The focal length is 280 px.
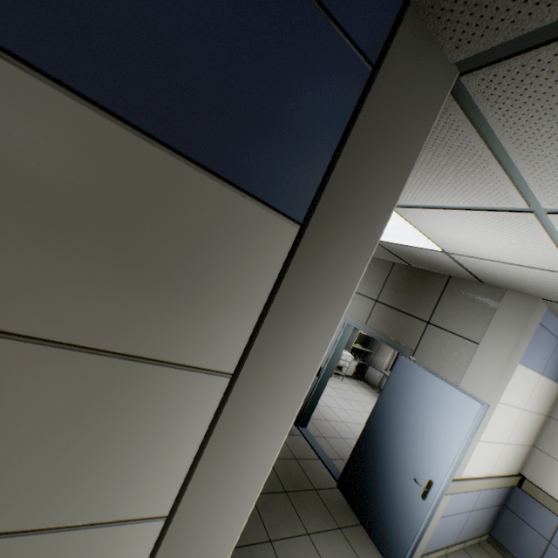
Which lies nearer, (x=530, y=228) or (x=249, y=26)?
(x=249, y=26)

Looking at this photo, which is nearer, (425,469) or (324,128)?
(324,128)

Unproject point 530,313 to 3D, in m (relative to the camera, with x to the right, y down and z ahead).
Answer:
(2.61, 0.36, 2.90)

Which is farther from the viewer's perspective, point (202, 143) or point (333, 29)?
point (333, 29)

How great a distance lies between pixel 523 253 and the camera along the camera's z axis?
6.66ft

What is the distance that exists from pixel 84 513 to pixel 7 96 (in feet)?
3.25

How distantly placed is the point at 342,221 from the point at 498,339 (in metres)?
3.20

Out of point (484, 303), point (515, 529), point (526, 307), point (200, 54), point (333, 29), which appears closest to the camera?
point (200, 54)

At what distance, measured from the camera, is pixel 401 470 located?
3232 mm

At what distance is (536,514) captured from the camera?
393cm

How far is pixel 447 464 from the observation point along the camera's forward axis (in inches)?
113

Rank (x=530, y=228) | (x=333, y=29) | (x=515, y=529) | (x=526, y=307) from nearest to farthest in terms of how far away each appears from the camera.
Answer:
(x=333, y=29) → (x=530, y=228) → (x=526, y=307) → (x=515, y=529)

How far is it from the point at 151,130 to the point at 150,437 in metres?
0.79

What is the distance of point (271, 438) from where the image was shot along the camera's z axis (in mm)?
958

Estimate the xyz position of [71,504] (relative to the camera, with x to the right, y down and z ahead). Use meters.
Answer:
(-0.54, 0.59, 0.73)

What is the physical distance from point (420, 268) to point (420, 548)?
3348 mm

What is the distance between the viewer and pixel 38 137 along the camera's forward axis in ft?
1.73

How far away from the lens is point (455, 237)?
2318 millimetres

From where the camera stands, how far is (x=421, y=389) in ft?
11.1

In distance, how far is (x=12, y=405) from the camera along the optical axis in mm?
616

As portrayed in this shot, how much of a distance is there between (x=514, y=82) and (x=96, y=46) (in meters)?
1.15

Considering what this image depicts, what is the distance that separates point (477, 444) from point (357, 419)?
3.54m

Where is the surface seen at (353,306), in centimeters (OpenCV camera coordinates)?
(130, 48, 486)
